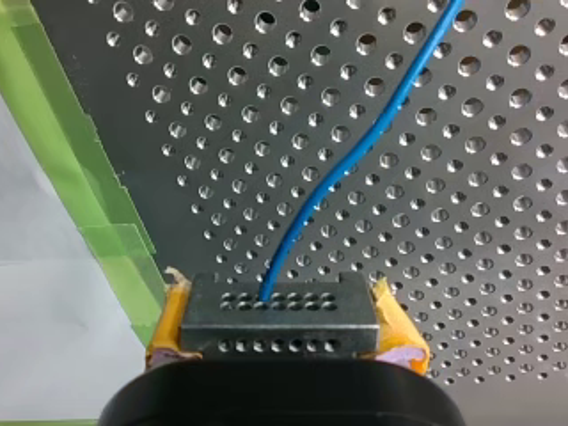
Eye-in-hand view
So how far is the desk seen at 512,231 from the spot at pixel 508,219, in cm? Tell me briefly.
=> It comes to 0.8 centimeters.
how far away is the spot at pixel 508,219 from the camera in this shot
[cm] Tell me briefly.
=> 28.8 centimeters or so.
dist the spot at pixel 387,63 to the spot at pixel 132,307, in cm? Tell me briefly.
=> My estimate is 24.1 centimeters.
